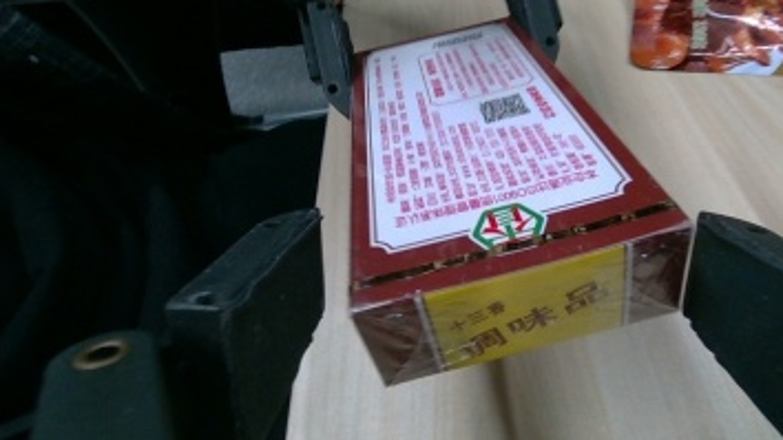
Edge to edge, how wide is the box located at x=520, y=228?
6.0 centimetres
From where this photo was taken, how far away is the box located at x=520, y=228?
Roughly 9.4 centimetres from the viewpoint.
